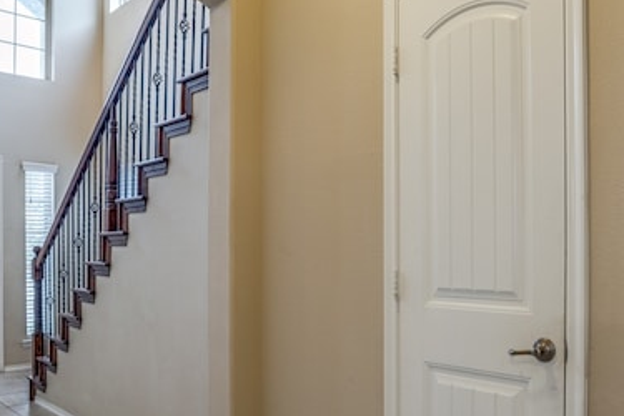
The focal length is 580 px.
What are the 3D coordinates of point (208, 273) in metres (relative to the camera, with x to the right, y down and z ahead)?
(-0.47, 0.31, 2.79)

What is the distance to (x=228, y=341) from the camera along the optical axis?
260 centimetres

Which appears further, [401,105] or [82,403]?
[82,403]

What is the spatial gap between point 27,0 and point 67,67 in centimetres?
74

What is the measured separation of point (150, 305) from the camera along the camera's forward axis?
11.7 ft

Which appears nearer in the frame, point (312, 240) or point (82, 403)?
point (312, 240)

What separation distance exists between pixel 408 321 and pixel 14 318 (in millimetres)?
5615

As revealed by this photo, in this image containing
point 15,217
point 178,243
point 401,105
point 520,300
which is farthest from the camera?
point 15,217

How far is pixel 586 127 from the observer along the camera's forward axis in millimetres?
1541

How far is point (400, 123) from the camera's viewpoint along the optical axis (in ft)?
6.73

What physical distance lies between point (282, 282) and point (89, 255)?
235cm

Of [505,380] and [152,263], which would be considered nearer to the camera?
[505,380]

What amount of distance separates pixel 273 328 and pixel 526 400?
49.5 inches

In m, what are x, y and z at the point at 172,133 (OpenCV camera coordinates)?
(-0.77, -0.41, 3.41)

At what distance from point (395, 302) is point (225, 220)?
957 mm

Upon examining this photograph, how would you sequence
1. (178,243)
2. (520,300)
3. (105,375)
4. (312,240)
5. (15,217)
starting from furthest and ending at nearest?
(15,217) → (105,375) → (178,243) → (312,240) → (520,300)

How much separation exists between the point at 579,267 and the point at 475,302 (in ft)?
1.23

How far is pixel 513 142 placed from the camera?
1708mm

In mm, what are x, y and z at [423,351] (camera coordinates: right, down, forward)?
(384, 494, 1933)

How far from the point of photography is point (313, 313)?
2394mm

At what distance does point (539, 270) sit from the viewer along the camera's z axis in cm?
162

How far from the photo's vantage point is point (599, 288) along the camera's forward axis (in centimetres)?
150

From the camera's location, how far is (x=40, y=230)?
661 cm
